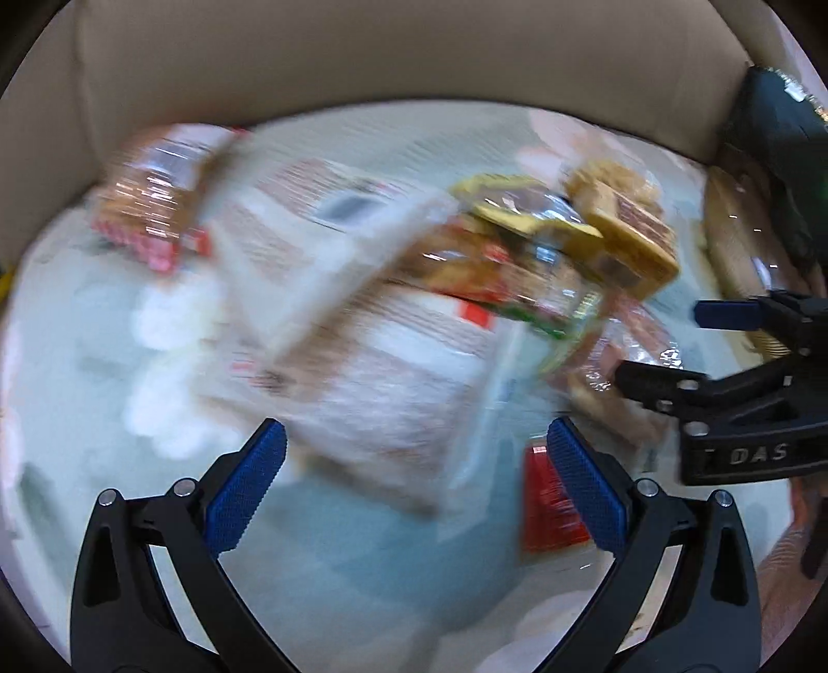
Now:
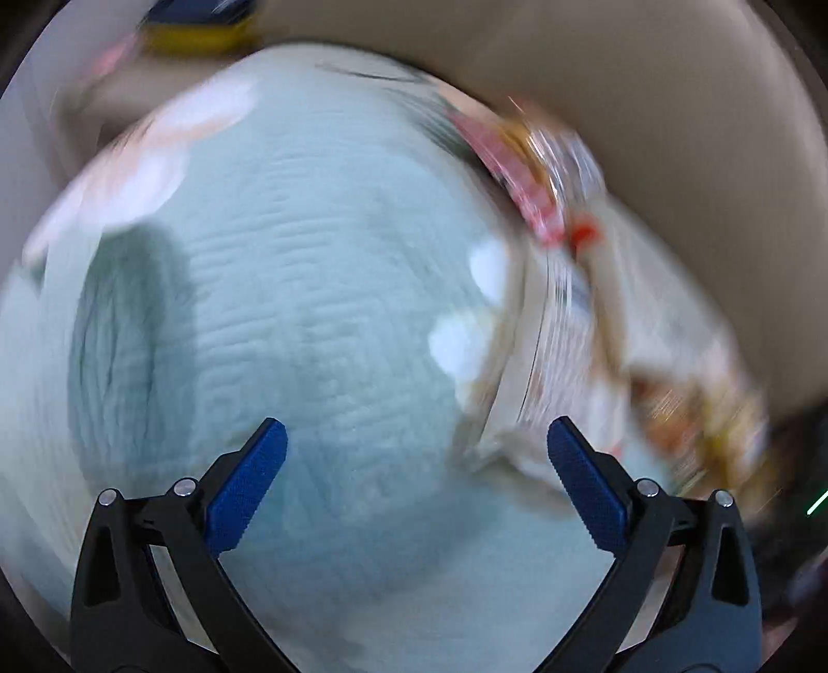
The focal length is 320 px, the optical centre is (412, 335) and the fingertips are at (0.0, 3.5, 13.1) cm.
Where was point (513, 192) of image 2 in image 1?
[130, 248]
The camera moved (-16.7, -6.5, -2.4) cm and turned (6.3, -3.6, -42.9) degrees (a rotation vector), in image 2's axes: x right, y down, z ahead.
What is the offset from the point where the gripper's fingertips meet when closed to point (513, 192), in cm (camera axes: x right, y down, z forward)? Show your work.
Same point in image 1: (130, 248)
Lens distortion: too large to triangulate
Depth ≈ 18.9 cm
Right of the camera ≈ 6.7 cm
Down from the camera ≈ -9.5 cm
From the fingertips = (right, down, depth) - fingertips = (6.7, -9.5, 18.9) - (0.0, 3.5, 13.1) = (6.7, -13.0, 5.8) cm
Between the fingers? no
